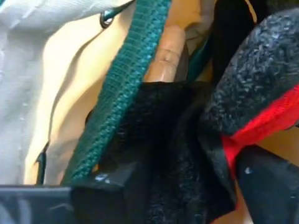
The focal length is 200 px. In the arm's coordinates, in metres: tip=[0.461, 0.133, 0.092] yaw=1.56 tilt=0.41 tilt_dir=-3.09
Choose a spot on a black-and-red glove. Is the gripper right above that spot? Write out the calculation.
Black-and-red glove: at (274, 81)
Going straight down, the gripper lands at: (194, 148)
Offset right in the image ≈ 0.028 m
Offset up in the image ≈ 0.029 m
Image right, in the arm's axes = (cos(yaw), sin(yaw)) = (cos(1.56), sin(1.56)) = (0.011, 1.000)
Image up, in the arm's axes = (-sin(yaw), cos(yaw)) = (-1.000, 0.011)
Move = offset right × image right + offset up × image up = 0.028 × (0.011, 1.000) + 0.029 × (-1.000, 0.011) = (-0.029, 0.028) m
Goal = tip + move = (0.461, 0.133) + (-0.029, 0.028) = (0.432, 0.161) m
Length of the move = √((-0.029)² + 0.028²) = 0.040 m
Lined up (within 0.02 m)? 0.040 ≥ 0.02, so no
